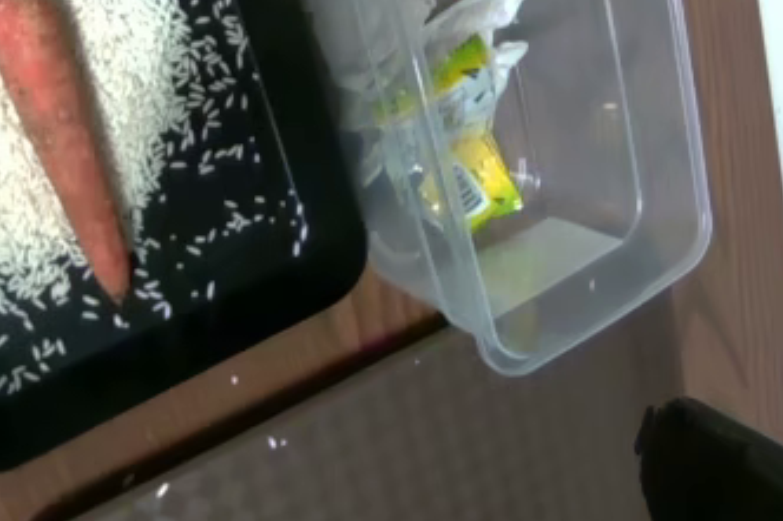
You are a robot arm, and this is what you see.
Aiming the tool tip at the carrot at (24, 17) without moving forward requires 9.2 cm to the left and 0.3 cm up.
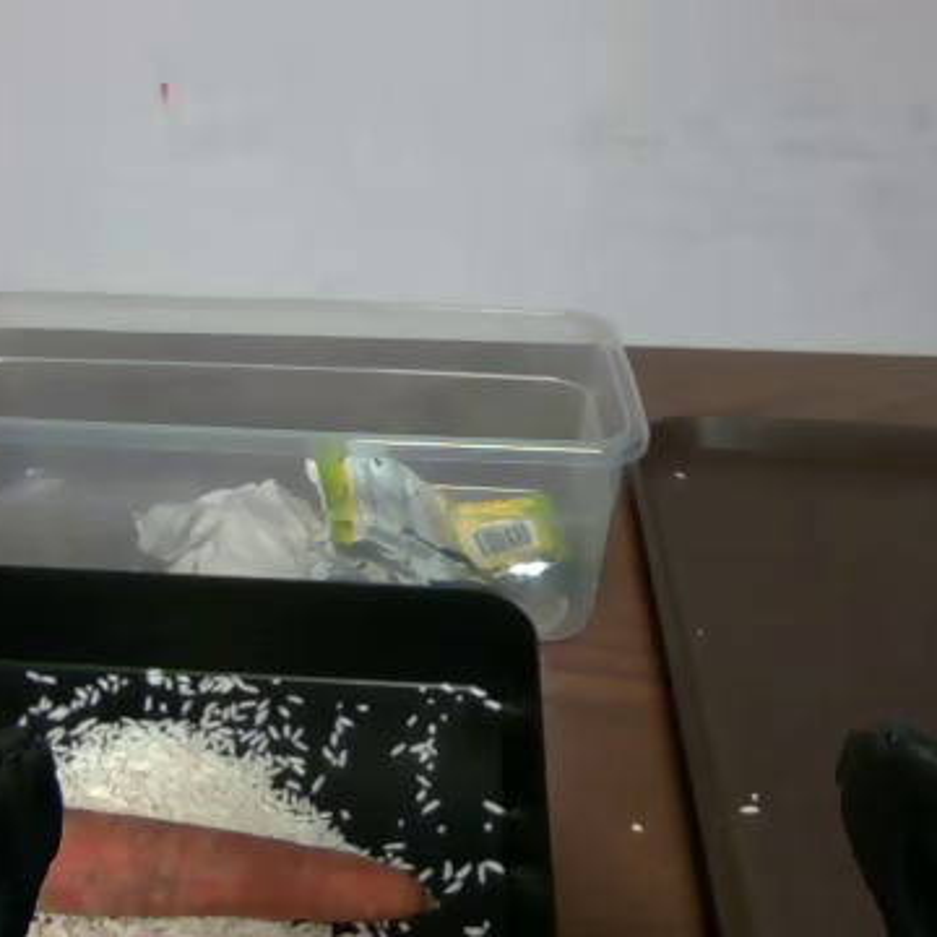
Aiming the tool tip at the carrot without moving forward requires 8.3 cm to the left and 12.9 cm down.
